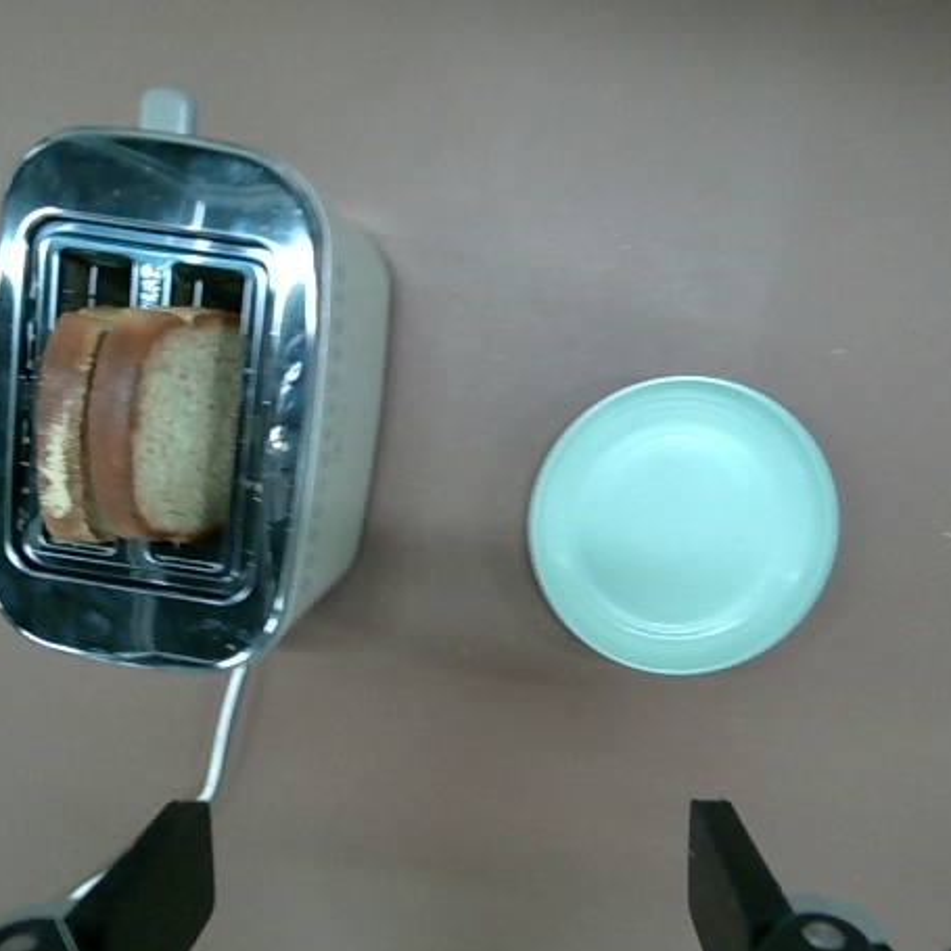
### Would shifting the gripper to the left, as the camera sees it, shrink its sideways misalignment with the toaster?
yes

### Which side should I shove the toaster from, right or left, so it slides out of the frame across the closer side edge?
right

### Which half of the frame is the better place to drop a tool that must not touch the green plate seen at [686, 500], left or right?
left

